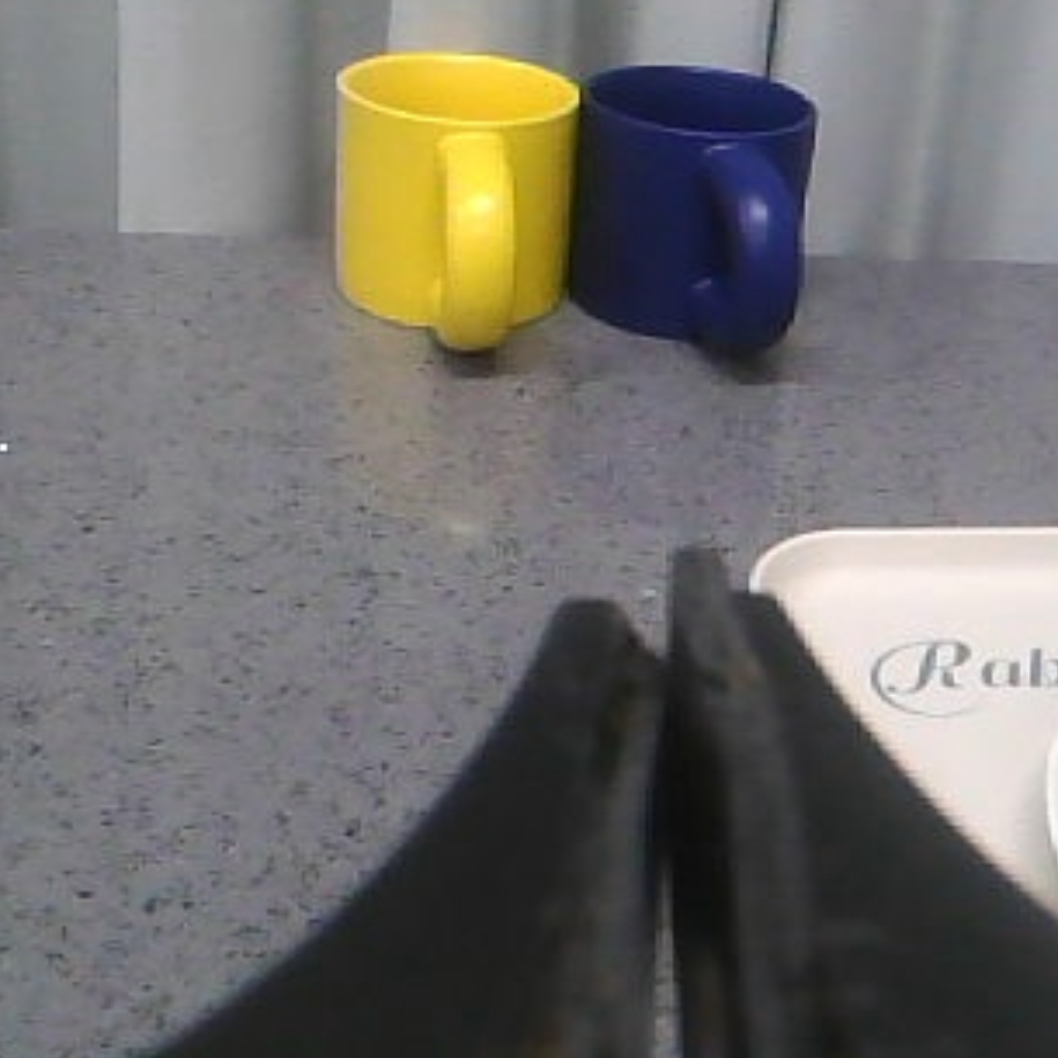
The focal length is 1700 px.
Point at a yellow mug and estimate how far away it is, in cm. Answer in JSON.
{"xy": [459, 140], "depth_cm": 57.6}
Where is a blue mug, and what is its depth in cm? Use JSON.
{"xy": [692, 182], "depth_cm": 59.3}
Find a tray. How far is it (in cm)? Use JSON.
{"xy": [959, 640], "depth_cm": 45.7}
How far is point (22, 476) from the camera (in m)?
0.494
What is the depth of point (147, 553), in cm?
46.3
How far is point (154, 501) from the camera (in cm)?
48.8
